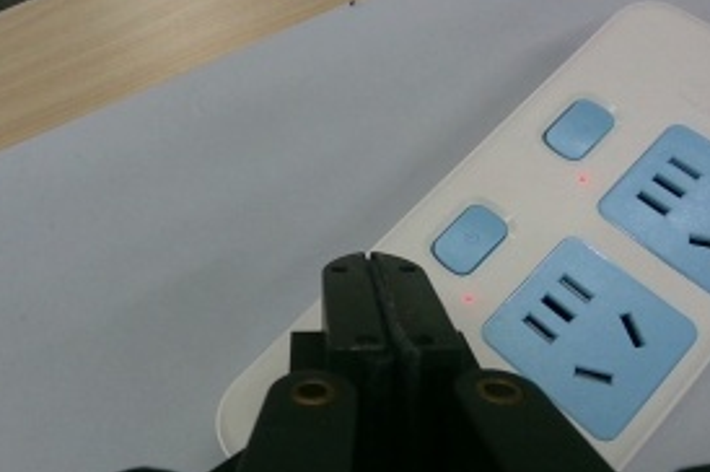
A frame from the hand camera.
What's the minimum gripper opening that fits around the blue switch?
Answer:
1.2 centimetres.
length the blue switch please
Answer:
1.8 centimetres.
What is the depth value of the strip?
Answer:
13.9 centimetres.
